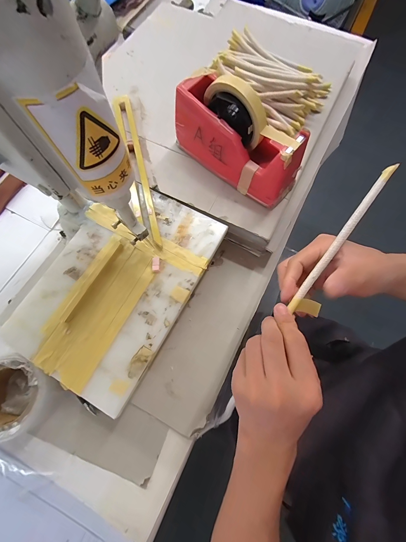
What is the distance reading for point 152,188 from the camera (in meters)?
0.39

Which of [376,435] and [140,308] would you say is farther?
[140,308]

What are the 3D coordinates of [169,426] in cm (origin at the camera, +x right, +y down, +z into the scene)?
(-4.8, 21.9, 33.7)

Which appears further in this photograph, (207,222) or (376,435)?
(207,222)

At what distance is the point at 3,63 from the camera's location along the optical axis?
0.11 metres

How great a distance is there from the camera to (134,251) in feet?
1.16

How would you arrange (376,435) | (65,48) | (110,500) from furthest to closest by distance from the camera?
1. (110,500)
2. (376,435)
3. (65,48)

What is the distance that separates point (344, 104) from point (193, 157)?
0.35 m

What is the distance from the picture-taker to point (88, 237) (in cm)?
36.2

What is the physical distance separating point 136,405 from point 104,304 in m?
0.15

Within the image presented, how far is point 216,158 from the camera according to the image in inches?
14.09

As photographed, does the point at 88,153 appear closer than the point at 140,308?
Yes

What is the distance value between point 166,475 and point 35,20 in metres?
0.44

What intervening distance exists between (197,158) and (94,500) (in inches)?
20.07

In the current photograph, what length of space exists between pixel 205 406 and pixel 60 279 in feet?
0.91

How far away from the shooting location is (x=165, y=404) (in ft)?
1.13

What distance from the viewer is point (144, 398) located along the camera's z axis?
0.34 meters

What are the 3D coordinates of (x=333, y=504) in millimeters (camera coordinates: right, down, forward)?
(131, 234, 239)

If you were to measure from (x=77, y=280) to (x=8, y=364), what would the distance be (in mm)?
138

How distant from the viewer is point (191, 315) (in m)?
0.39

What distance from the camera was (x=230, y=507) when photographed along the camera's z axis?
232 mm

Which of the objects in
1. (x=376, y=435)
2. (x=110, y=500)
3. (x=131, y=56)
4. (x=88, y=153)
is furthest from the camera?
(x=131, y=56)

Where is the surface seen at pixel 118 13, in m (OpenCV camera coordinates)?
(-0.204, -0.619, 0.574)
